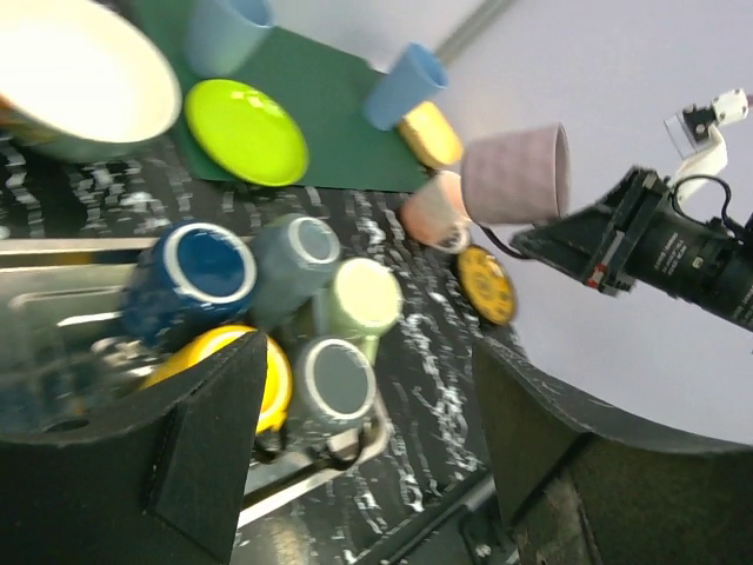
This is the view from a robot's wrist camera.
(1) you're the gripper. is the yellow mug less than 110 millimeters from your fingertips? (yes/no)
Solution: no
